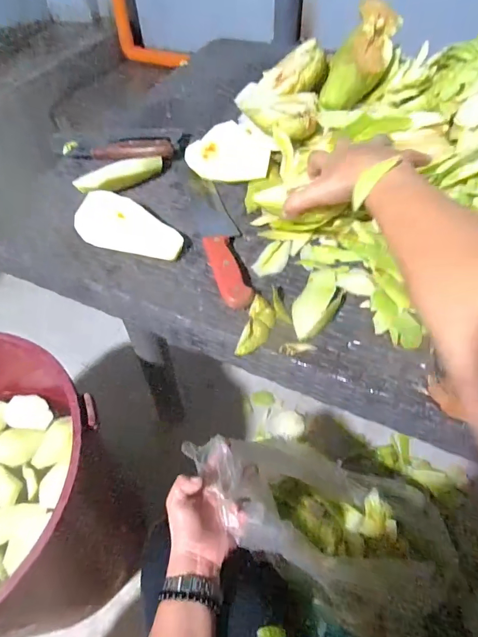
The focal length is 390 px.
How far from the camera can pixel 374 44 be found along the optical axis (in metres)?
0.542

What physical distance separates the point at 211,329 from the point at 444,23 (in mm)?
1364

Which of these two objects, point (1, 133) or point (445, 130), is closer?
point (445, 130)

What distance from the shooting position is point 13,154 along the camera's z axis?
152.1cm

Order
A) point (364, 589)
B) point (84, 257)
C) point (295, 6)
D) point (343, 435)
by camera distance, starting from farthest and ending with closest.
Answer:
point (295, 6)
point (343, 435)
point (364, 589)
point (84, 257)

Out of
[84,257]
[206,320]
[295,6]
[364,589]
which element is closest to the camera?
[206,320]

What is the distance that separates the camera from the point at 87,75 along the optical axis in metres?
1.549

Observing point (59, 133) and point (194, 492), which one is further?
point (59, 133)

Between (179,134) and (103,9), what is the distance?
1.583 meters

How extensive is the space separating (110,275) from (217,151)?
0.242 m

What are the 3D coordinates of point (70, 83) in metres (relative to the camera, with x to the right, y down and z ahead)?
(-0.678, -0.937, 1.528)

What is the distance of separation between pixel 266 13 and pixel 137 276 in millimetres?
1662

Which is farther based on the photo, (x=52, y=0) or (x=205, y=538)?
(x=52, y=0)

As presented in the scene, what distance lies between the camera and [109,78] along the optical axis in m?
1.565

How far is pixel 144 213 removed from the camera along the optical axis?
0.483 metres

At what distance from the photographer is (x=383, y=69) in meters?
0.543

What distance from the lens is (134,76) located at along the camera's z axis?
161.4 cm

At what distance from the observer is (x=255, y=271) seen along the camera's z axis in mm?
448

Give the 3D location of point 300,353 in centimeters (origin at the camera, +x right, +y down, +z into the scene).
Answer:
(5.9, 3.4, 38.2)

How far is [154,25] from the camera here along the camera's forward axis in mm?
1610

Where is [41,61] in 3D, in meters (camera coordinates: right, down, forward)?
(-0.793, -1.027, 1.525)

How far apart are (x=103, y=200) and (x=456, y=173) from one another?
418 millimetres

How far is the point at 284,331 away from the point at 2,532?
57.6 cm
